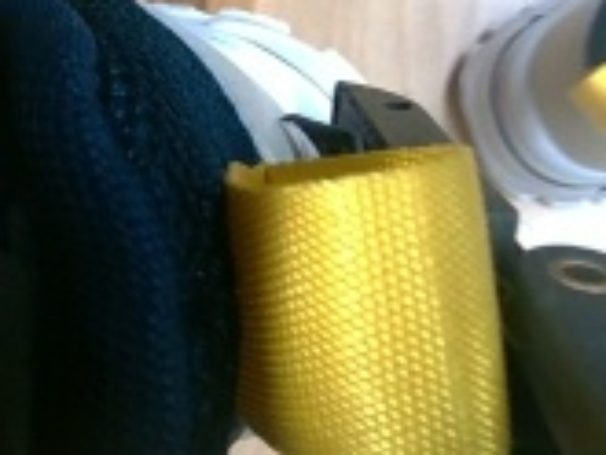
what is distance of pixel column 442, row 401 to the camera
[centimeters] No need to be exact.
8 cm
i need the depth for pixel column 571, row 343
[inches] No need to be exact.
3 in
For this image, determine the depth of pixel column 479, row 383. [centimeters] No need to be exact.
8 cm
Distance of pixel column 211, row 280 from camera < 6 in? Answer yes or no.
yes
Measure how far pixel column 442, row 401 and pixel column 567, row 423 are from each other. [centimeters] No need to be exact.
1 cm
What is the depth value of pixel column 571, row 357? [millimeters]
73 mm
